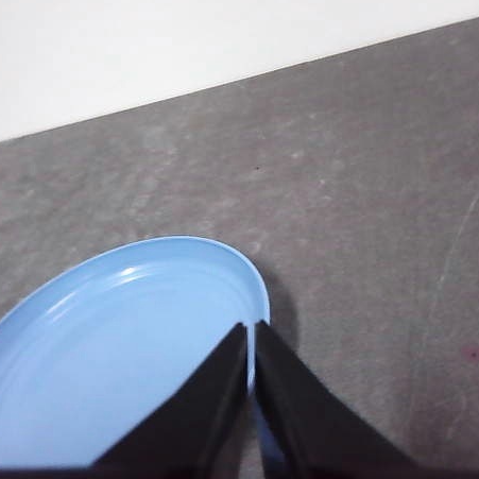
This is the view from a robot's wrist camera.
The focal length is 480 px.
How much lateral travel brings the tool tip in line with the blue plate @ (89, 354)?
About 10.4 cm to the left, I think.
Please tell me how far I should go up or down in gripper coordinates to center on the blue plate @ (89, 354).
You'd move 12.1 cm down.
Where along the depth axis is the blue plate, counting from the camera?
31.2 cm.
